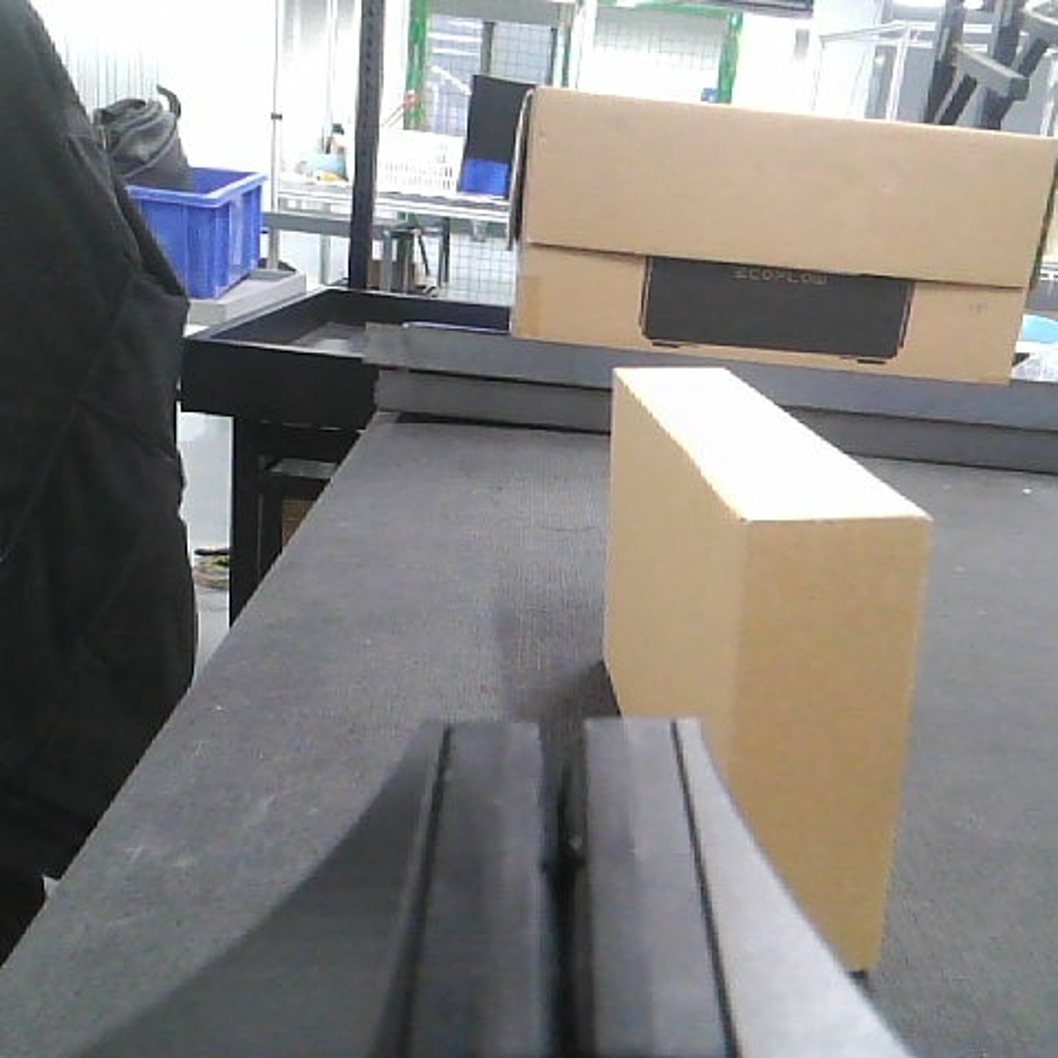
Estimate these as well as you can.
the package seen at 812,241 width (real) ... 0.22 m
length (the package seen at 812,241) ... 0.48 m
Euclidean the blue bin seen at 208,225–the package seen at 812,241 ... 1.03 m
